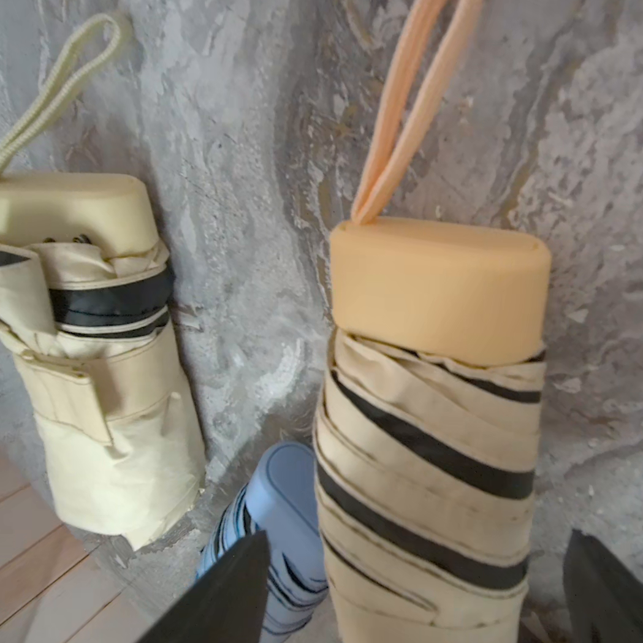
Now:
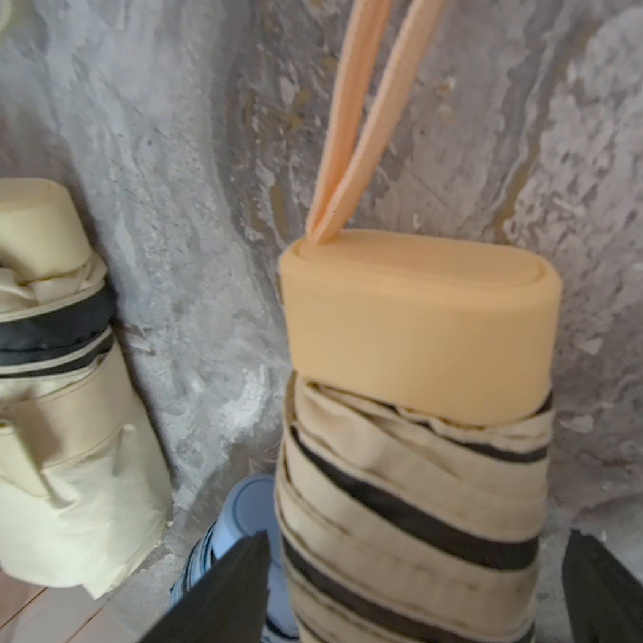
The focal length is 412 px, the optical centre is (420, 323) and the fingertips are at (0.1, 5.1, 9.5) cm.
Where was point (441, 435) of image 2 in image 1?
[453, 373]
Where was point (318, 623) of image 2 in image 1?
[343, 544]
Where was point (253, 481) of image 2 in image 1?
[284, 446]
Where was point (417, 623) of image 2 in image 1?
[427, 541]
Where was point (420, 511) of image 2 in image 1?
[433, 439]
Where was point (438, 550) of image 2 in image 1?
[447, 474]
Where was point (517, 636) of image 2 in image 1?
[512, 562]
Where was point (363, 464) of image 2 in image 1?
[389, 398]
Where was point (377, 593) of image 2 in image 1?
[395, 513]
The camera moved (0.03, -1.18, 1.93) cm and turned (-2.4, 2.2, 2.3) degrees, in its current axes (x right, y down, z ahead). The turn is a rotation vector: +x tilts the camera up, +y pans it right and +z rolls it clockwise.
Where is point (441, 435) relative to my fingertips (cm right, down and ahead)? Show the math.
Same point in image 1: (453, 373)
Lens distortion: small
With the camera's turn undone = (453, 373) rotated by (2.4, -2.2, -2.3) degrees = (439, 354)
Parallax in y = 354 - 435 = -81 px
Pixels from centre = 354 - 323 = 31 px
Depth = (focal length * move down - pixels from centre * move ahead) / parallax = (412 * (-1.18) - 31 * 1.93) / (-81) = (-486.16 - 59.83) / (-81) = -545.99 / (-81) = 6.7 cm
Right of the camera = (x - centre x) * depth / focal length = (441 - 420) * 6.7 / 412 = 0.3 cm
Down from the camera = (y - centre y) * depth / focal length = (435 - 323) * 6.7 / 412 = 1.8 cm
From the fingertips = (right, down, depth) - fingertips = (0.3, 1.8, 6.7) - (0.1, 5.1, 9.5) = (0.2, -3.3, -2.8) cm
Would the fingertips close on that exact spot? no
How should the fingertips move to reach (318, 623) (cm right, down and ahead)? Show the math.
Same point in image 1: (343, 544)
Lens distortion: small
With the camera's turn undone = (343, 544) rotated by (2.4, -2.2, -2.3) degrees = (337, 527)
Parallax in y = 527 - 623 = -96 px
Pixels from centre = 527 - 323 = 204 px
Depth = (focal length * move down - pixels from centre * move ahead) / parallax = (412 * (-1.18) - 204 * 1.93) / (-96) = (-486.16 - 393.72) / (-96) = -879.88 / (-96) = 9.2 cm
Right of the camera ~ -2.3 cm
Down from the camera ~ 6.2 cm
From the fingertips = (right, down, depth) - fingertips = (-2.3, 6.2, 9.2) - (0.1, 5.1, 9.5) = (-2.4, 1.1, -0.3) cm
Would the fingertips close on that exact spot? maybe
